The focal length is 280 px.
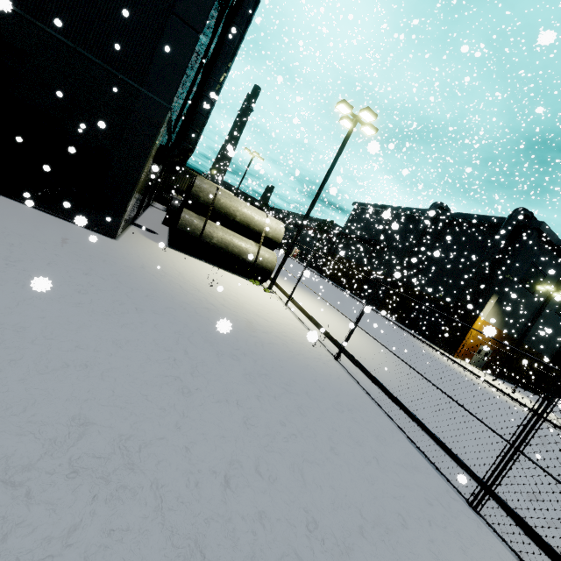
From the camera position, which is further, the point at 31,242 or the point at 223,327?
the point at 31,242

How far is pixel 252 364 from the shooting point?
640cm

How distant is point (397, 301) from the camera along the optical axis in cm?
3819

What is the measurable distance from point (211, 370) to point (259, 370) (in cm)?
129

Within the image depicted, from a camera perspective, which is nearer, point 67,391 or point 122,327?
point 67,391

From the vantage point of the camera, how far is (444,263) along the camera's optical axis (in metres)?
34.9

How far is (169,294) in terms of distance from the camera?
7.88 m

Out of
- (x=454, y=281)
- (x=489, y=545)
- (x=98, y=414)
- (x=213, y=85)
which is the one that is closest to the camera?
(x=98, y=414)

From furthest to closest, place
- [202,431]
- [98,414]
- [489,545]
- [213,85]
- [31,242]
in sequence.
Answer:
1. [213,85]
2. [31,242]
3. [489,545]
4. [202,431]
5. [98,414]

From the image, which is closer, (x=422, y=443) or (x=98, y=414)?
(x=98, y=414)

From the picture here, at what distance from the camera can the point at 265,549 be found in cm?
280

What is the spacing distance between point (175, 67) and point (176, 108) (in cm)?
552

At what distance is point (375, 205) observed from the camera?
49094mm

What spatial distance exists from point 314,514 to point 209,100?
1607 centimetres

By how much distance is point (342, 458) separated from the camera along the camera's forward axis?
4.76m

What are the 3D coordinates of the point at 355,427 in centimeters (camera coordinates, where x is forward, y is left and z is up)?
(598, -160, -313)

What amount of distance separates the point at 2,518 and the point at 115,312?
12.8 feet

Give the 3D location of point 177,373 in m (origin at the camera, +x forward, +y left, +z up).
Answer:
(4.73, 1.74, -1.57)

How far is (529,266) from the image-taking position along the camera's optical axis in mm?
30234

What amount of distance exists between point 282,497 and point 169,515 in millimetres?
1418

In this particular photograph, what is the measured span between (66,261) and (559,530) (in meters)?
12.3

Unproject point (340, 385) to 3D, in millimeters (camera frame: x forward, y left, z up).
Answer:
(7762, -1661, -2899)

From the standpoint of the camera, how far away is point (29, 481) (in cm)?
240
